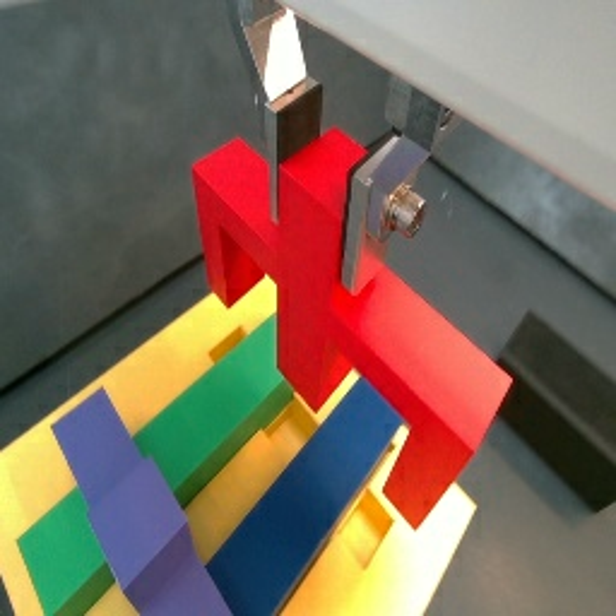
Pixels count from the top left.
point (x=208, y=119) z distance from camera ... 16.0 in.
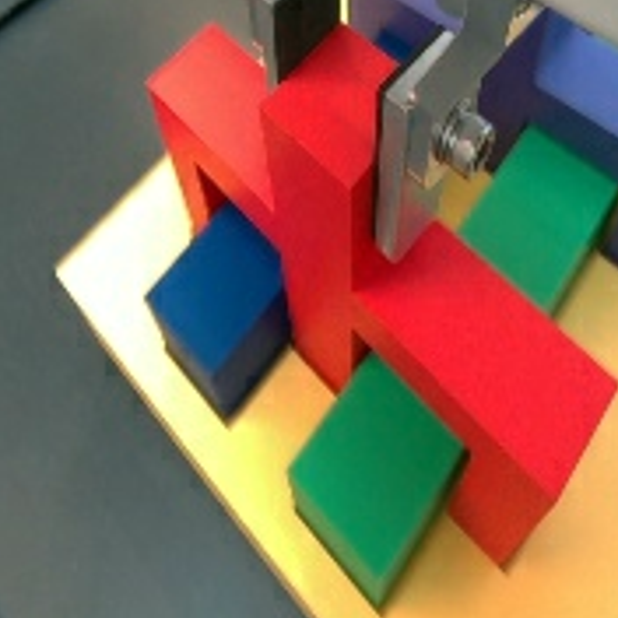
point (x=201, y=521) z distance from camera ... 9.5 in.
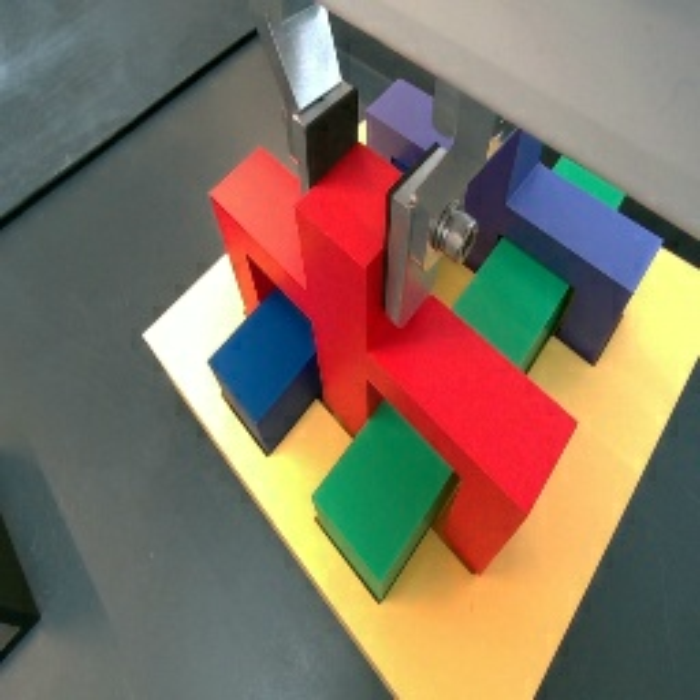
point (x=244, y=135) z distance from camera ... 15.6 in.
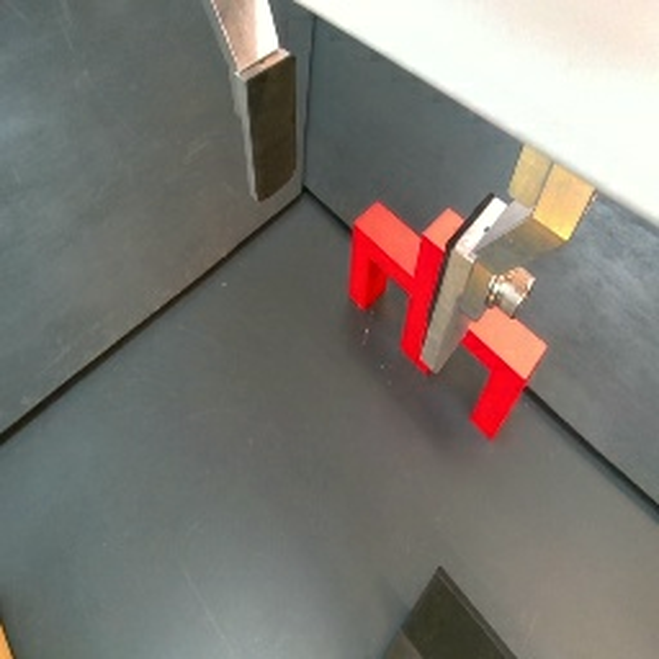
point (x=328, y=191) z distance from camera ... 16.8 in.
